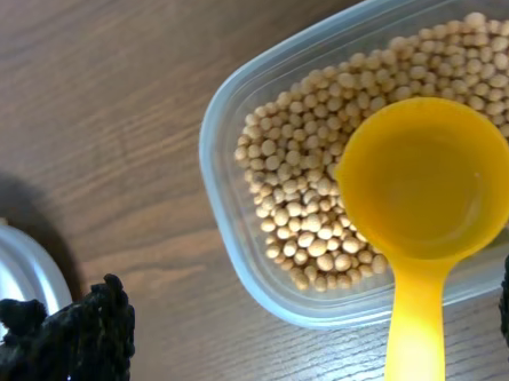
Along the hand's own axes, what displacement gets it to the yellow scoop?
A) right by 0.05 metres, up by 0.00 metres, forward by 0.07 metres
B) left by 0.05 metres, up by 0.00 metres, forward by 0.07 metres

A

